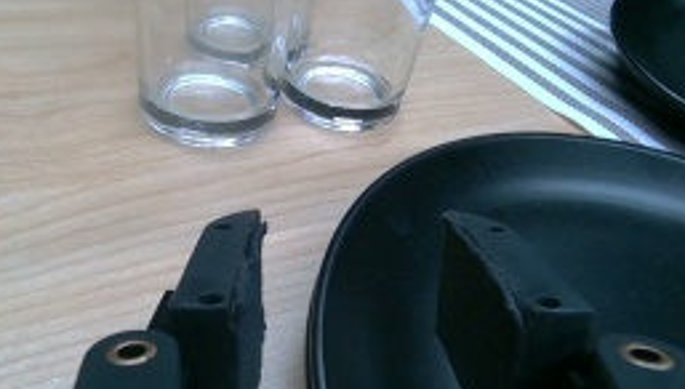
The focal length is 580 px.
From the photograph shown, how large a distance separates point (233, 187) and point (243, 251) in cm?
12.8

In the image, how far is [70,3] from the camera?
30.3 cm

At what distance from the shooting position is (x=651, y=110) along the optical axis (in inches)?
13.45

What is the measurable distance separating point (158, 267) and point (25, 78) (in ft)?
0.411

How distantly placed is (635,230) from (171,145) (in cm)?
17.3

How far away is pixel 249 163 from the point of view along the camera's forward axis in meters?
0.225

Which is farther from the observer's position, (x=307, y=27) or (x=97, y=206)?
(x=307, y=27)

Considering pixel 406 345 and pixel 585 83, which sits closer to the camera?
pixel 406 345

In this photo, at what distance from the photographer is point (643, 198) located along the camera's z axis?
0.714 feet

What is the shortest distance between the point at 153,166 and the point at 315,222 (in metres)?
0.064

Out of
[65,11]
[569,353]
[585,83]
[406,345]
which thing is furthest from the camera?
[585,83]

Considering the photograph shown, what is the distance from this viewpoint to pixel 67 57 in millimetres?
261

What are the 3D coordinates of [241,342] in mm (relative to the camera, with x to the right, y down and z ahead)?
(-14, 20, 76)

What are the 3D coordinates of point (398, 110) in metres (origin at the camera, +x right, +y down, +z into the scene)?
(0.026, -0.039, 0.278)

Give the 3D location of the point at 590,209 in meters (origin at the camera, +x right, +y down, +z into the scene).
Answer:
(0.088, 0.006, 0.214)

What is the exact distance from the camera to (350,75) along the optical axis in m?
0.242

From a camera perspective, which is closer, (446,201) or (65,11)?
(446,201)

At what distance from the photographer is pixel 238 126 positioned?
226 mm

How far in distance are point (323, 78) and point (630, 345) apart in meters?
0.189

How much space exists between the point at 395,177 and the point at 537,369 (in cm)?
10.2

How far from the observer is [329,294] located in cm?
13.1

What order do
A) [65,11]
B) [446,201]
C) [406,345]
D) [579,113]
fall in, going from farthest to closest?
[579,113] → [65,11] → [446,201] → [406,345]

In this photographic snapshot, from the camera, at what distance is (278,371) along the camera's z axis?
0.506 ft
